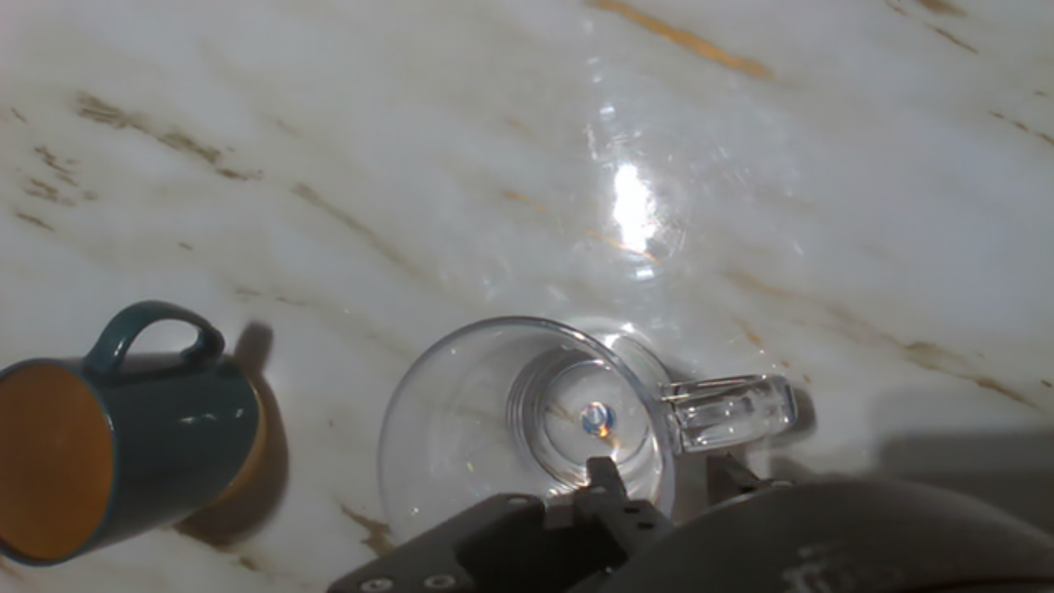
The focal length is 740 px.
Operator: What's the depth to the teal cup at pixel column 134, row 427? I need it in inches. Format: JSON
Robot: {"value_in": 11.8}
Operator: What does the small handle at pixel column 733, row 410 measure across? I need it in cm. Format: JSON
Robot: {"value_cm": 2.9}
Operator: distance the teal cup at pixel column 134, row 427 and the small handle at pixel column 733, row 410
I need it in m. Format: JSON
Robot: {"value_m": 0.244}
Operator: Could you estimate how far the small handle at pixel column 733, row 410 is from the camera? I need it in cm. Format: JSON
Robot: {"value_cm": 31.2}
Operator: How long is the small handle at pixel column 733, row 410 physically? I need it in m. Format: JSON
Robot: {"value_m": 0.056}
